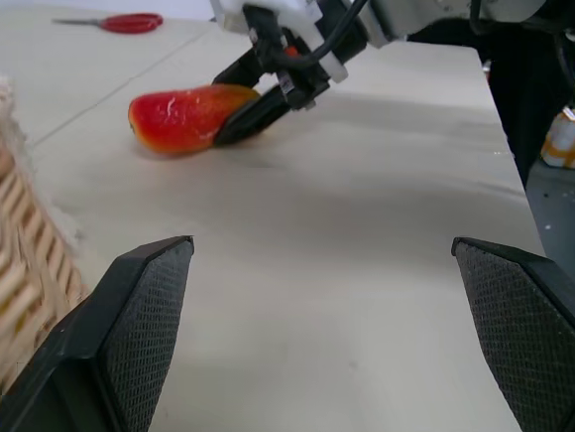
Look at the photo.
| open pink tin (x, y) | Not in this picture. |
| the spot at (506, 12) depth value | 24.5 cm. |
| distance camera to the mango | 28.5 cm. |
